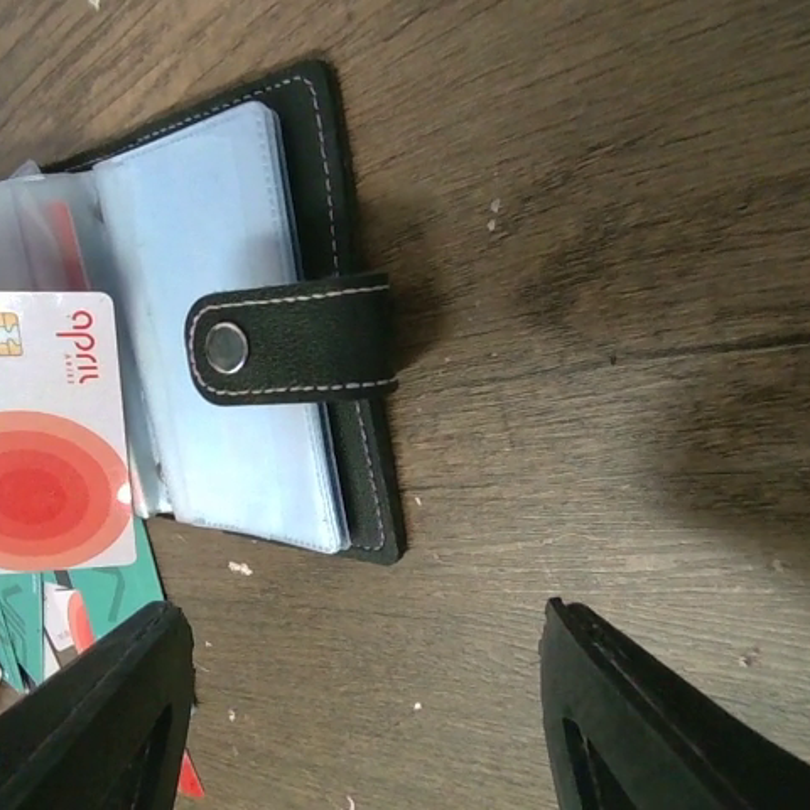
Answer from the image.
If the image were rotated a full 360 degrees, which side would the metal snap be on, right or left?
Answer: left
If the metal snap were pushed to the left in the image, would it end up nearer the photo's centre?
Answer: no
